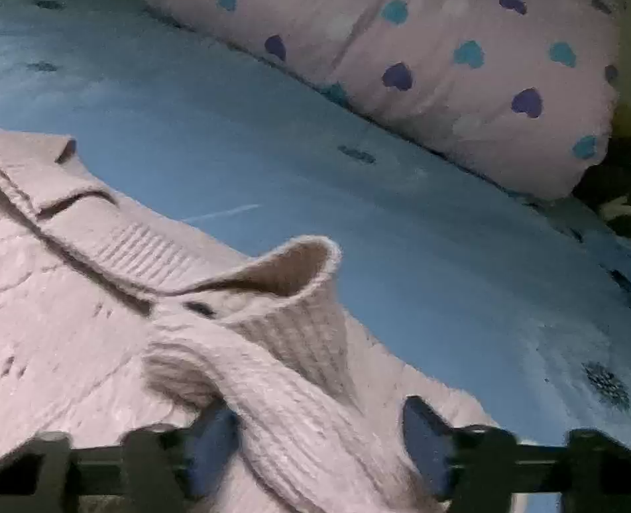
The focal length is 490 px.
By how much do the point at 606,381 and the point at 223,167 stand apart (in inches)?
14.55

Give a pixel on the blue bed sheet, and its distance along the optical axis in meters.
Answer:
(443, 250), 0.434 meters

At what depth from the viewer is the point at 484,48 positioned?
2.077ft

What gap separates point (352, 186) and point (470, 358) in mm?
232

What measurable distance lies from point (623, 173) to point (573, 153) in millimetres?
514

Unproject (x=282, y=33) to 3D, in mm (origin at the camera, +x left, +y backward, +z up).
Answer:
(52, -726, 356)

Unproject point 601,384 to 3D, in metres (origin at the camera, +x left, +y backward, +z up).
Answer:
(-0.238, -0.349, -0.102)

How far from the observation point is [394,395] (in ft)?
0.765

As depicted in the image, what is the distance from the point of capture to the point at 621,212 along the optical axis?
93.3cm

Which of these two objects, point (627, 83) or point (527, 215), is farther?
point (627, 83)

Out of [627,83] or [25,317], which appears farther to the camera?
[627,83]

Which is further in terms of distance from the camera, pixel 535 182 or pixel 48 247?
pixel 535 182

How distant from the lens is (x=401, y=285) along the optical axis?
349mm

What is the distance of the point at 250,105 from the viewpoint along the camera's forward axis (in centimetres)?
58.0

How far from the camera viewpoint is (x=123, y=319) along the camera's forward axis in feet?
0.541

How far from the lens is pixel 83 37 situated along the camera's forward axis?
23.20 inches

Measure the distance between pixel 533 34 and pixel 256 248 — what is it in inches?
22.53

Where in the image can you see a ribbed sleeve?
[303,417]

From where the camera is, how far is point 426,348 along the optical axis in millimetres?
296
